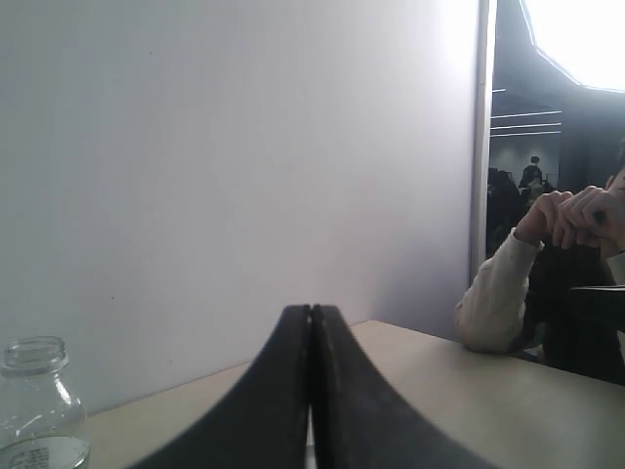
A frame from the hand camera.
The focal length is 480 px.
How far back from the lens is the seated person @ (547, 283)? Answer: It's 98.0 cm away.
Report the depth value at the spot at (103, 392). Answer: Its depth is about 70.4 cm.
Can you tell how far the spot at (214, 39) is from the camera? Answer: It's about 80.8 cm away.
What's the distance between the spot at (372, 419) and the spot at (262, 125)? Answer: That's roughly 85.1 cm.
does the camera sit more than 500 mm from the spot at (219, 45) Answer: yes
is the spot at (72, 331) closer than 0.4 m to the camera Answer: no
